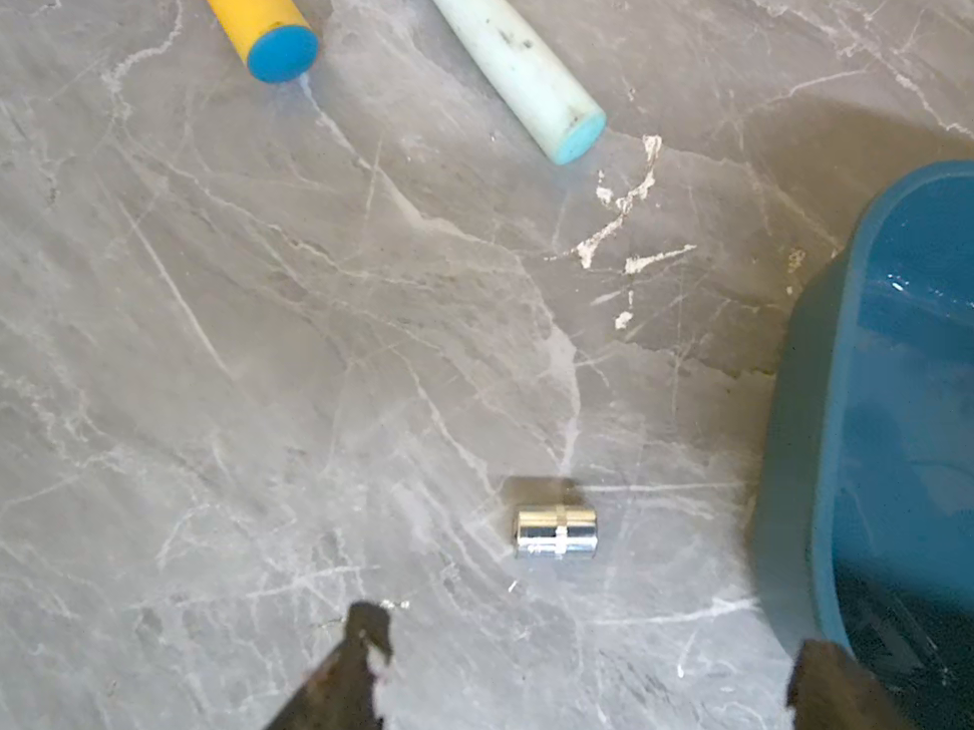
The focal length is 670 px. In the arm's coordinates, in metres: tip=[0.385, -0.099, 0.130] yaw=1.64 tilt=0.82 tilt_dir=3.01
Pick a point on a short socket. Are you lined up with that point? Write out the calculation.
Short socket: pixel (555, 530)
Going straight down, the gripper lands at: (495, 609)
Gap right in the image ≈ 0.016 m
Gap up in the image ≈ 0.021 m
Image right, in the arm's axes = (cos(yaw), sin(yaw)) = (cos(1.64), sin(1.64)) = (-0.069, 0.998)
Image up, in the arm's axes = (-sin(yaw), cos(yaw)) = (-0.998, -0.069)
Move = gap right × image right + gap up × image up = 0.016 × (-0.069, 0.998) + 0.021 × (-0.998, -0.069) = (-0.022, 0.015) m
Target = tip + move = (0.385, -0.099) + (-0.022, 0.015) = (0.363, -0.084) m
Distance to move = √((-0.022)² + 0.015²) = 0.027 m
Lined up (within 0.02 m)? 0.027 ≥ 0.02, so no
